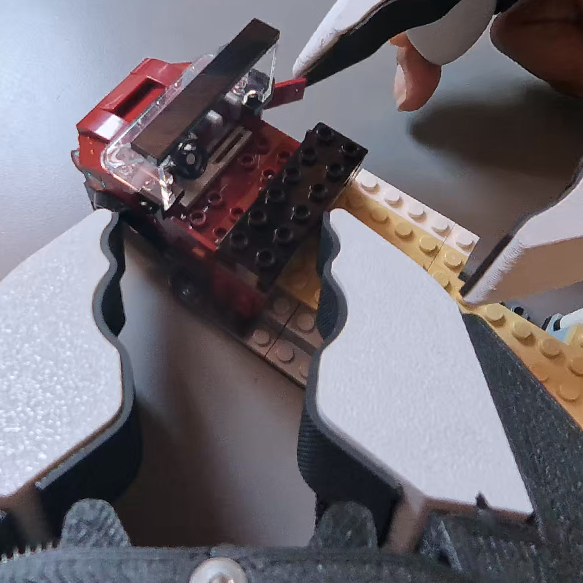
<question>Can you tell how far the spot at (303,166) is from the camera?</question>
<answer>135mm</answer>
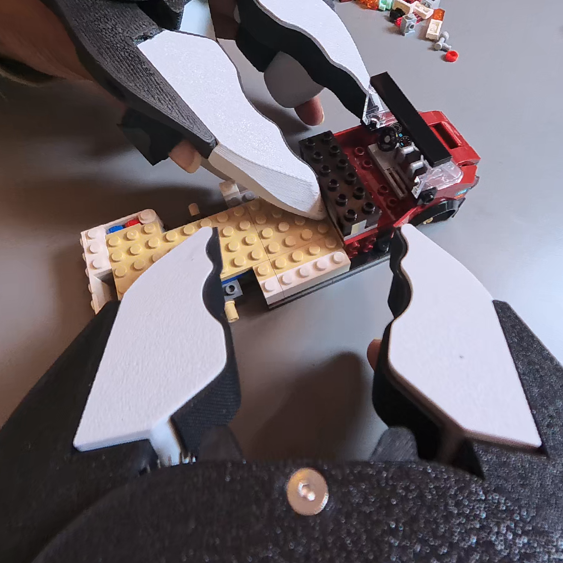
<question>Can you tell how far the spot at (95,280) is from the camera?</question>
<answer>158mm</answer>
